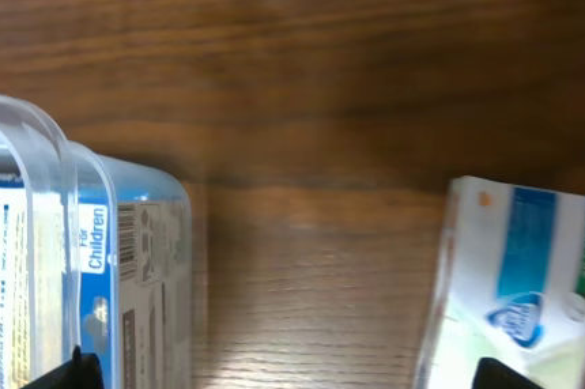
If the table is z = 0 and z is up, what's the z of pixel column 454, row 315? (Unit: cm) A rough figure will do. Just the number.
3

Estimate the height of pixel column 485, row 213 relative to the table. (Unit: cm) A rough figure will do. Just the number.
3

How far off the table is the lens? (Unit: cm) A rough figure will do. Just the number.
18

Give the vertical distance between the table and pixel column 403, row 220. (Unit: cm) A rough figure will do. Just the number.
0

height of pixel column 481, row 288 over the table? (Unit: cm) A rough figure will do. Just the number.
3

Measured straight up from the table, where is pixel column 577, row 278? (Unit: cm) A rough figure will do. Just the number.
3

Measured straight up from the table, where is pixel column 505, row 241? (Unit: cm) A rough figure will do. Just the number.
3

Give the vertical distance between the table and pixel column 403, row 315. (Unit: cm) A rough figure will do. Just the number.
0

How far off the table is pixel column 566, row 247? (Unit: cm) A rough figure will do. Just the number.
3

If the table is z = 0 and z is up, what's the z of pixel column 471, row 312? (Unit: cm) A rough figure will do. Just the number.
3

